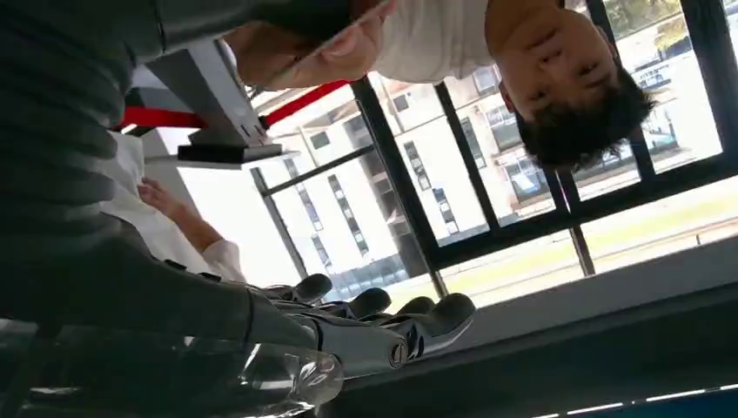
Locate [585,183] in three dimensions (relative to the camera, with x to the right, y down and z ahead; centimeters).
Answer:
(183.3, -24.2, 318.3)

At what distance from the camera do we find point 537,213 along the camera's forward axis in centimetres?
344.0

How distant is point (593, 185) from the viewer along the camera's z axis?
3173mm

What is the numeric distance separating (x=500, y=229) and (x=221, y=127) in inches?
117.30

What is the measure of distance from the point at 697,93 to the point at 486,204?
1.75m

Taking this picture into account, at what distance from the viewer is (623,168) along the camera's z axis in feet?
10.09

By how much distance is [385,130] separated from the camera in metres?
3.42

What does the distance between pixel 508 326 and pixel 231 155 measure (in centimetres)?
317.7

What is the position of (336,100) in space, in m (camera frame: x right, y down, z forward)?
(-0.317, -1.052, 3.561)

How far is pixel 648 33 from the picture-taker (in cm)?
273.6

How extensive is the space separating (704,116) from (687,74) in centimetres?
34.8

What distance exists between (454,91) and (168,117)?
2.71 metres

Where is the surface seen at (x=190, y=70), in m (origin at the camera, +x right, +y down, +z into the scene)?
(-0.533, -0.421, 1.109)

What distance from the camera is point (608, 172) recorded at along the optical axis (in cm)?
311.1

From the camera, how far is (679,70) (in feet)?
9.07

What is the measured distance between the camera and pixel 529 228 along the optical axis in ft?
11.40

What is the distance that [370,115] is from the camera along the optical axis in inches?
134.04
